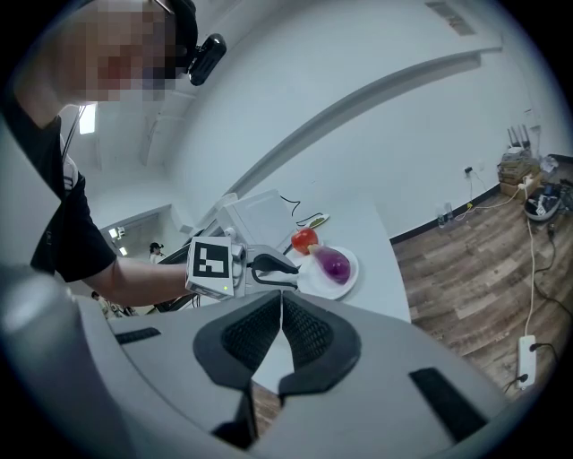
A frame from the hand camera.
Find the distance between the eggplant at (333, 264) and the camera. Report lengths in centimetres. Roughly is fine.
From the viewpoint of this photo, the eggplant at (333, 264) is 21cm away.
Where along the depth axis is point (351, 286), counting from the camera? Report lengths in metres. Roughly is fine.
The distance between the lens and point (351, 286) is 0.19m.
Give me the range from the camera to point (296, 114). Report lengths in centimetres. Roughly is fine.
From the lens, point (296, 114) is about 106cm away.
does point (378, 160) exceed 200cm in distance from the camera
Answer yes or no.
no
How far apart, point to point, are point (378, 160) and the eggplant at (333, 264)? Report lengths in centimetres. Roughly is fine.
The distance separating point (378, 160) and the eggplant at (333, 264) is roughly 134cm.
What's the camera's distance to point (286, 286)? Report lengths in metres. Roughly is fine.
From the viewpoint of this photo, point (286, 286) is 0.24m away.
